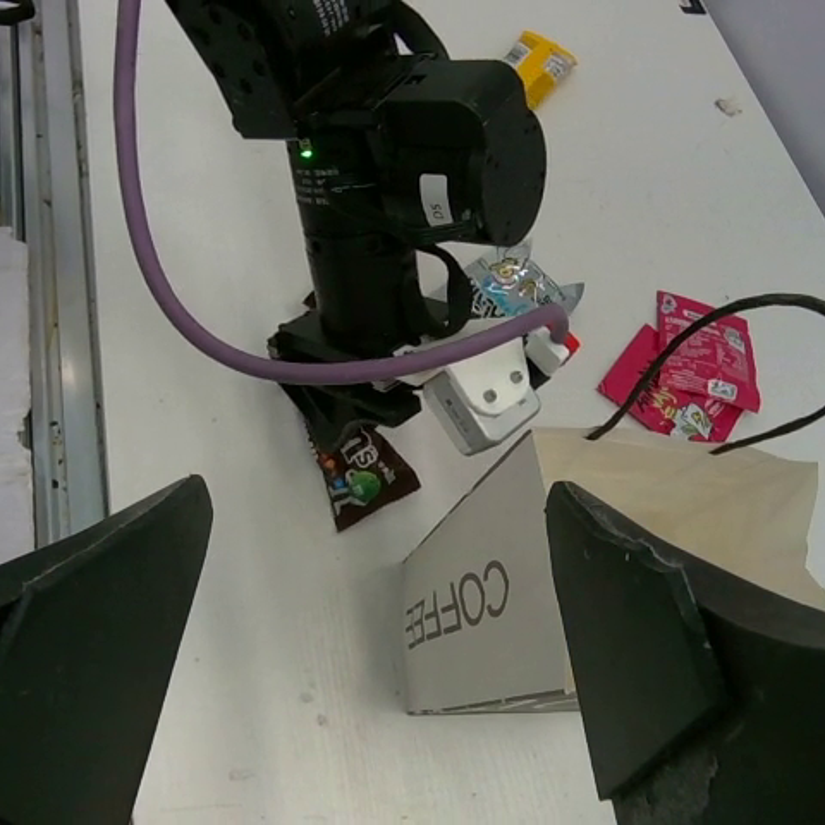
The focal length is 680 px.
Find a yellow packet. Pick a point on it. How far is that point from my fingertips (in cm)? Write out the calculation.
Where the fingertips would meet: pixel (377, 497), depth: about 14.9 cm
Yellow packet: pixel (540, 61), depth: about 65.6 cm
Ahead = object depth - fingertip depth = 65.6 - 14.9 = 50.7 cm
Right of the fingertips: about 13.8 cm
Down from the fingertips: about -37.2 cm
Total distance = sqrt(ahead^2 + right^2 + down^2) = sqrt(50.7^2 + 13.8^2 + (-37.2)^2) = 64.4 cm
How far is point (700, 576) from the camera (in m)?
0.092
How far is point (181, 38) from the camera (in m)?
0.595
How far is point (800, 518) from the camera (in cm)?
26.2
